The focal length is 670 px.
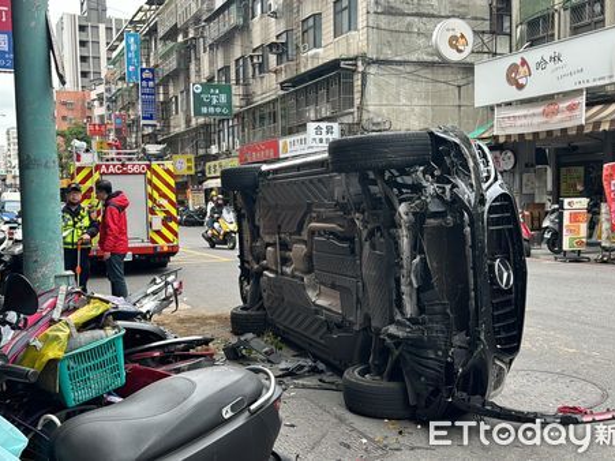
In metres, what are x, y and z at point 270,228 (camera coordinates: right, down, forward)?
(-0.36, -0.02, 6.53)

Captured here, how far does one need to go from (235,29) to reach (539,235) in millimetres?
26437

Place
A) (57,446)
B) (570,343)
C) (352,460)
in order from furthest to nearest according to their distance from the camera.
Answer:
1. (570,343)
2. (352,460)
3. (57,446)

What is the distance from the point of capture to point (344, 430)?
4.42 metres

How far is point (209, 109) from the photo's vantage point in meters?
33.1

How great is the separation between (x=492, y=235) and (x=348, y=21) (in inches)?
1029

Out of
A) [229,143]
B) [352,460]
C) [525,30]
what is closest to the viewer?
[352,460]

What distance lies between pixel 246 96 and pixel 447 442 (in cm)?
3677

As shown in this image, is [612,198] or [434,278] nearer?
[434,278]

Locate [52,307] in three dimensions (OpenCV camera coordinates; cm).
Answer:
(-139, 42, 357)

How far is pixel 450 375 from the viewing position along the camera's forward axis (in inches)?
168

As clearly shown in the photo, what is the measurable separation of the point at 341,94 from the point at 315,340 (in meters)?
23.9

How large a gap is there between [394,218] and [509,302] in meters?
0.93

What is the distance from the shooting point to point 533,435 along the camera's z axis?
427 centimetres

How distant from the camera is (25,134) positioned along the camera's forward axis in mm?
5875

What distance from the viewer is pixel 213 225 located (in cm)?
2021

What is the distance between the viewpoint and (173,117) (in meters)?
53.7

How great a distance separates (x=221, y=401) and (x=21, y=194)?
4.15 metres

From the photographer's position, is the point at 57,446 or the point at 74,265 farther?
the point at 74,265

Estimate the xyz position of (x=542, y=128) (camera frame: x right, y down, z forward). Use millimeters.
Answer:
(6358, -2761, 18635)

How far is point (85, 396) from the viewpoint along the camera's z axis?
3364 mm

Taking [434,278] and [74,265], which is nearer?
[434,278]

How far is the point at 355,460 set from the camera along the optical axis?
3.95 metres
